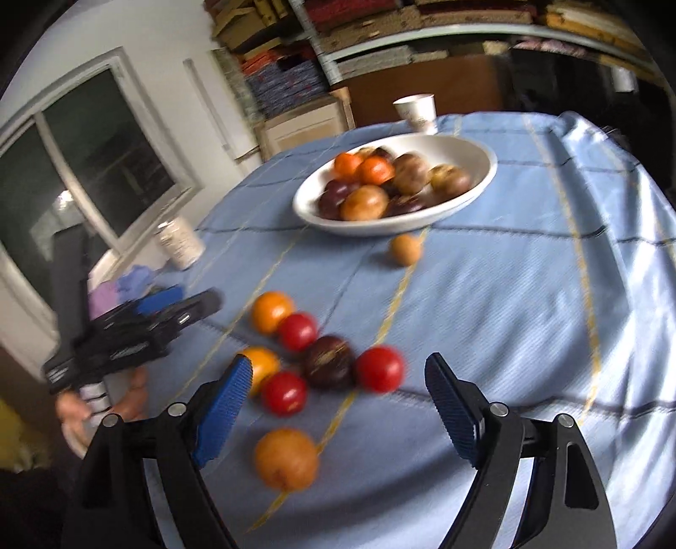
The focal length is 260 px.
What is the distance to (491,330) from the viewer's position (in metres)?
0.155

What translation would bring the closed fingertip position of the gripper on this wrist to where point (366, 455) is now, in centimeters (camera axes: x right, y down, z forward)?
(1.4, 6.3, 0.2)

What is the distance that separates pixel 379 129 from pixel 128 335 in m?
0.642

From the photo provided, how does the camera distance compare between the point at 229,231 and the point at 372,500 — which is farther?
the point at 229,231

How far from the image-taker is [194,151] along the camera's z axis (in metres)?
1.182

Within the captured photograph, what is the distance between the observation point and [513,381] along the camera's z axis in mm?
126

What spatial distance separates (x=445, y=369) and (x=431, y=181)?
0.660 ft

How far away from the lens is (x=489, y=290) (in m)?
0.175

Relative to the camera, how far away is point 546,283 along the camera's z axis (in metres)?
0.156

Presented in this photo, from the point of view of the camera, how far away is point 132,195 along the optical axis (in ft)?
3.346

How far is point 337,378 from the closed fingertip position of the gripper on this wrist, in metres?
0.036

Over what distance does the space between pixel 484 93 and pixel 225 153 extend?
147.4 centimetres

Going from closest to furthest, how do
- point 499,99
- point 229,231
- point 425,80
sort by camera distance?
1. point 229,231
2. point 499,99
3. point 425,80

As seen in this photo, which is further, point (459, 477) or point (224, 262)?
point (224, 262)

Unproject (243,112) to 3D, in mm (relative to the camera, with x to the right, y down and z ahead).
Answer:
(-636, -1164, 1344)

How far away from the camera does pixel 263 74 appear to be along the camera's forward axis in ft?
3.965

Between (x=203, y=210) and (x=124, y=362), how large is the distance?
145.6 cm

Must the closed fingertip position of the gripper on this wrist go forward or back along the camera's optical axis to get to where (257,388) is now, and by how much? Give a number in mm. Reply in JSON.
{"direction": "forward", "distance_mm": 44}

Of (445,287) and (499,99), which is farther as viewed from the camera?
(499,99)

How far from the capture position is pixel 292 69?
44.82 inches

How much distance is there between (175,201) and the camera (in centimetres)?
120.2

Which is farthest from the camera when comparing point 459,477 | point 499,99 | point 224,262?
point 499,99

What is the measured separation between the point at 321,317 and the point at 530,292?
0.563ft

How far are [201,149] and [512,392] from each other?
167.1 centimetres

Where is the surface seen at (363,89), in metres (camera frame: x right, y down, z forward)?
(0.120, -1.030, 1.058)

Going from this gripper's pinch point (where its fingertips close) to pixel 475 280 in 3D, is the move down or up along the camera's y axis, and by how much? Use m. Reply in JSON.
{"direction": "up", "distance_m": 0.043}

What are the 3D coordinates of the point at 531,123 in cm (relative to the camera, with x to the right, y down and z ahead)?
(39.6, -34.0, 34.5)
